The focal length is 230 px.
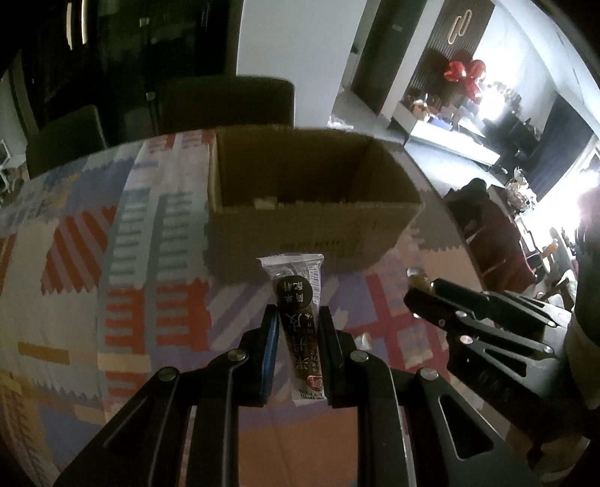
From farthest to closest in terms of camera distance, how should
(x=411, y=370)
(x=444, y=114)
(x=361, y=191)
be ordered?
1. (x=444, y=114)
2. (x=361, y=191)
3. (x=411, y=370)

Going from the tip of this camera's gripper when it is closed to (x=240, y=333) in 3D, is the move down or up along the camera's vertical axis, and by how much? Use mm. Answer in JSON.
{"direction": "down", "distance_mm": 67}

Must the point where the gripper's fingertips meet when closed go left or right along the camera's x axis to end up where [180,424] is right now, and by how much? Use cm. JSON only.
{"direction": "left", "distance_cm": 3.6}

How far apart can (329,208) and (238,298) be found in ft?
0.583

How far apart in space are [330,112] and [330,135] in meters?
1.224

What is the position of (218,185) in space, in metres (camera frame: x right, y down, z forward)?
(-0.098, -0.086, 0.265)

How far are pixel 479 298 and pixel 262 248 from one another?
0.203m

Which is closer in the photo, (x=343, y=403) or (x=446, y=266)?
(x=343, y=403)

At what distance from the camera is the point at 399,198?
277 millimetres

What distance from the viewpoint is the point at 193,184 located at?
1.265 feet

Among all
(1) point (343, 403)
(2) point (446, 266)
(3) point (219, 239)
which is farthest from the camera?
(2) point (446, 266)

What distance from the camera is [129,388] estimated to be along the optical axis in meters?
0.206

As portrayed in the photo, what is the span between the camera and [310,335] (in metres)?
0.108

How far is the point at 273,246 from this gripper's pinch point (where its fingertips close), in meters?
0.118

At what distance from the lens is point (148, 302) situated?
0.271m

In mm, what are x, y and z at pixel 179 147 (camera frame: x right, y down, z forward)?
(-268, -245, 433)

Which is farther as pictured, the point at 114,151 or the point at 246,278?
the point at 114,151

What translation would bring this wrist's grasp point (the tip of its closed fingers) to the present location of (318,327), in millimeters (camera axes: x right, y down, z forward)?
(10, -1, -27)

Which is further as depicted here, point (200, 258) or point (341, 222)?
point (200, 258)

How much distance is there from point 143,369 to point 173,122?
23.27 inches

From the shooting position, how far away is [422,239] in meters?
0.418

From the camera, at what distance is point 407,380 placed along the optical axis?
65mm

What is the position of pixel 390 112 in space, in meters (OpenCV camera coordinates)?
(1.058, -1.612, 2.086)

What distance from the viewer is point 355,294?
334 mm

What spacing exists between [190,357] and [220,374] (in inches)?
9.23

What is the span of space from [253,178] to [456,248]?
0.447 m

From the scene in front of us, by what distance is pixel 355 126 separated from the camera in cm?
206.7
